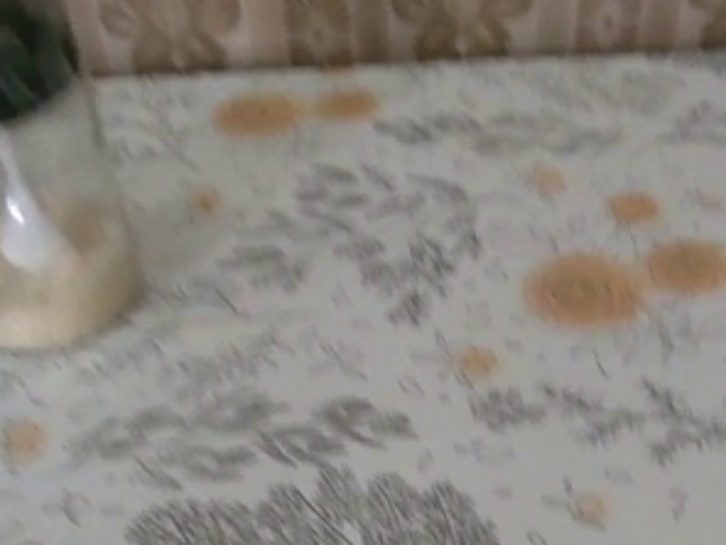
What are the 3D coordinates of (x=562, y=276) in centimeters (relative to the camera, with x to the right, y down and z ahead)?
(7.2, 0.2, 34.7)

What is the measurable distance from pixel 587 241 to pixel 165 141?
0.629 feet

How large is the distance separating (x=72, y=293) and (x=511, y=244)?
15.9cm

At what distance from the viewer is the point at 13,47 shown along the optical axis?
27.2 centimetres

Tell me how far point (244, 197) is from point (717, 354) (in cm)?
19.4

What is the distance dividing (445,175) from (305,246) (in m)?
0.07

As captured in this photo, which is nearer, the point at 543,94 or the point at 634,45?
the point at 543,94

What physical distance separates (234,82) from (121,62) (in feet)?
0.21

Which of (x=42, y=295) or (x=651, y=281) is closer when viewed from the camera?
(x=42, y=295)

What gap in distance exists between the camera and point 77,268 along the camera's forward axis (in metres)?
0.32

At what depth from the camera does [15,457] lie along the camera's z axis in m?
0.29

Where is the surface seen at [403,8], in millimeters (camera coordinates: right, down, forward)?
(20, -127, 475)

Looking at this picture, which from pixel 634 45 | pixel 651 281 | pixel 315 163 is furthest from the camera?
pixel 634 45

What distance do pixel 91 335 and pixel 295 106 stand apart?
0.539ft

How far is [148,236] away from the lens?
379 millimetres

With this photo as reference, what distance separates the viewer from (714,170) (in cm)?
39.2

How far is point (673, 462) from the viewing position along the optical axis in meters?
0.28

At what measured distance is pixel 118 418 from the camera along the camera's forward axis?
1.002 ft

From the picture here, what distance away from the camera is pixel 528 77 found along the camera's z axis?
46.0 cm

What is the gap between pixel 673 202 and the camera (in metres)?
0.38

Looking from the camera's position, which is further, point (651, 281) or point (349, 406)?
point (651, 281)

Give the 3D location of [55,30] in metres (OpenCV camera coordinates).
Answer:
(-0.088, -0.069, 0.282)

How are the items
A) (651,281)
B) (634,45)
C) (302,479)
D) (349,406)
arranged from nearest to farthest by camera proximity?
(302,479)
(349,406)
(651,281)
(634,45)
